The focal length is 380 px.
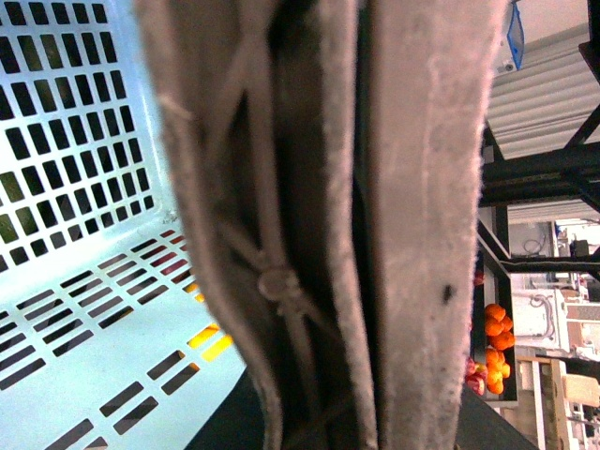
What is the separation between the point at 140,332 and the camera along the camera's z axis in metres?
0.255

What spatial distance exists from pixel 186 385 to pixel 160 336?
0.153 ft

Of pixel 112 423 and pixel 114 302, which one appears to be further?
pixel 114 302

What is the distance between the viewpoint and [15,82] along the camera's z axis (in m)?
0.238

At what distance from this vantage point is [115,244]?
323mm

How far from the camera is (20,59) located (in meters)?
0.237

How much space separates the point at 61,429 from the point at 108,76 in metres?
0.239

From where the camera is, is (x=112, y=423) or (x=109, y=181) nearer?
(x=112, y=423)

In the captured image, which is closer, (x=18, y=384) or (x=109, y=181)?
(x=18, y=384)

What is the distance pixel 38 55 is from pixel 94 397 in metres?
0.220

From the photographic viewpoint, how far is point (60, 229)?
0.939ft

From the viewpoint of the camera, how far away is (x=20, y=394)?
0.713ft

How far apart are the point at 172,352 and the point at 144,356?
0.68 inches

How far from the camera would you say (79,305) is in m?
0.278

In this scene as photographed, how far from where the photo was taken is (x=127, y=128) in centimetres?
30.4

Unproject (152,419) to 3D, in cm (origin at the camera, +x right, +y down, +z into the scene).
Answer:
(-8.0, 10.3, 20.1)

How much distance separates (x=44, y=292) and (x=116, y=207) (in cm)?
8.4

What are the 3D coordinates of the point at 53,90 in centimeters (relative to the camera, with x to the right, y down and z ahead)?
(-17.0, -9.6, 25.6)

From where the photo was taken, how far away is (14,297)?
0.273m

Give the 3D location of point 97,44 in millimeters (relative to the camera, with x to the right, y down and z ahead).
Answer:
(-147, -135, 269)
